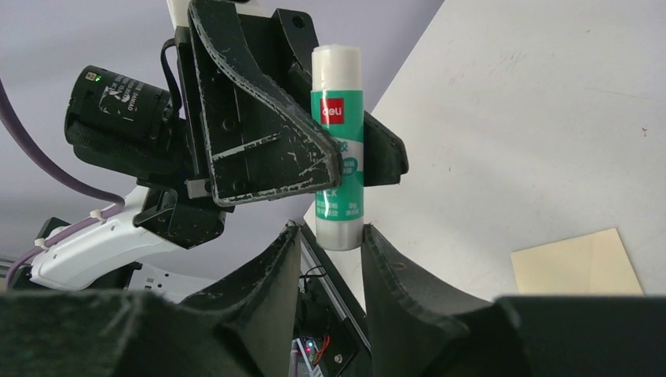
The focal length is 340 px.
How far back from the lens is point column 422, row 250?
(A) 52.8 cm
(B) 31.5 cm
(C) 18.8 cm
(A) 52.8 cm

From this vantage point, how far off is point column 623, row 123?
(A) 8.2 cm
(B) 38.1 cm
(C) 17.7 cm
(B) 38.1 cm

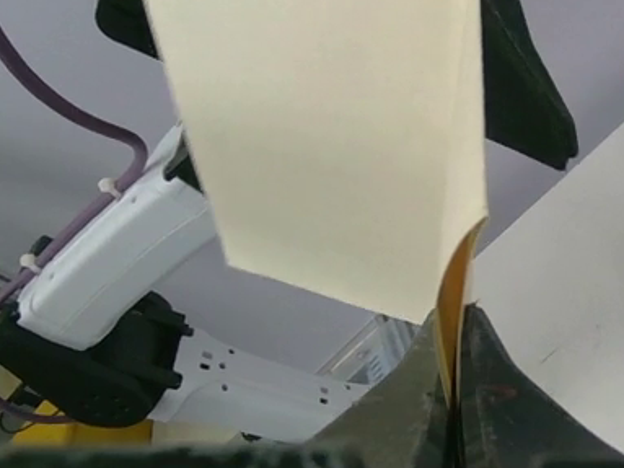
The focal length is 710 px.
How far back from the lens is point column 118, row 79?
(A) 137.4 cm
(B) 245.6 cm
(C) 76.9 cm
(C) 76.9 cm

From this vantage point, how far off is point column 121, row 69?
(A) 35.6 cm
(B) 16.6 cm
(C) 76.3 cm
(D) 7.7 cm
(C) 76.3 cm

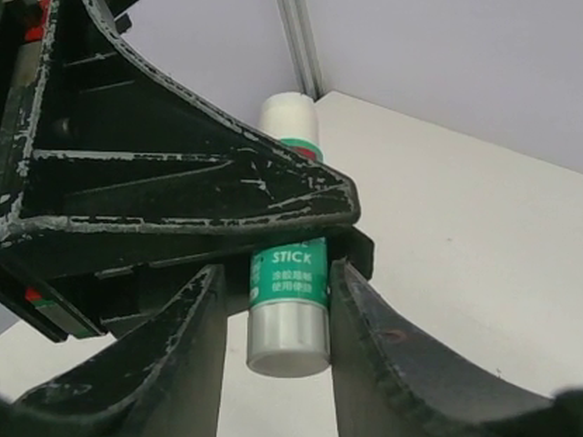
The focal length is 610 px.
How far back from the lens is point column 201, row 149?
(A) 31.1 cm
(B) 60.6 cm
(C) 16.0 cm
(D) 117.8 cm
(C) 16.0 cm

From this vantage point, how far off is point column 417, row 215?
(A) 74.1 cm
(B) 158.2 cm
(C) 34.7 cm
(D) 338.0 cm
(A) 74.1 cm

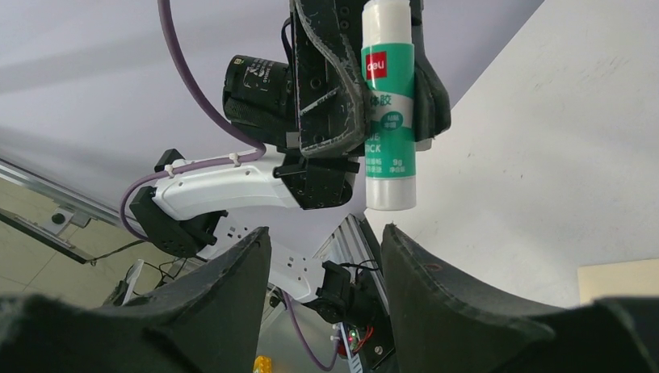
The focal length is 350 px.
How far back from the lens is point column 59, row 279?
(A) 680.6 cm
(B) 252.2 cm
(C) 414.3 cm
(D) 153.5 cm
(B) 252.2 cm

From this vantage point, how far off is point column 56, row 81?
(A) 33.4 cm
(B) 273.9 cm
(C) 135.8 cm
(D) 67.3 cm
(D) 67.3 cm

